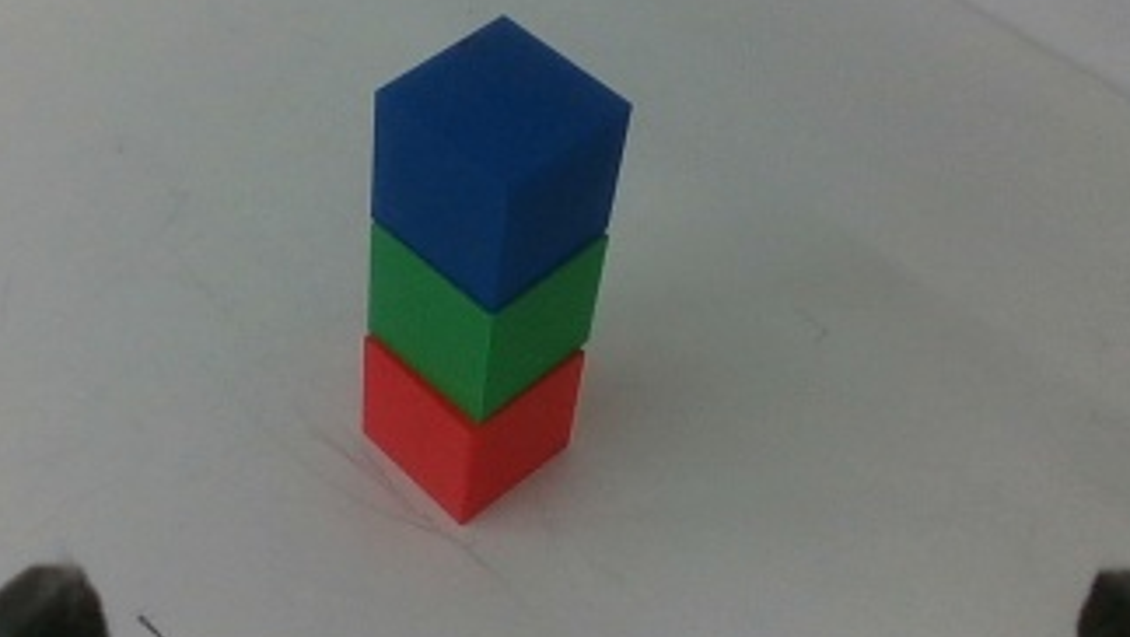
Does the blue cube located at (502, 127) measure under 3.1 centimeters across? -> no
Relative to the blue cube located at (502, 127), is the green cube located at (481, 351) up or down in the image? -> down
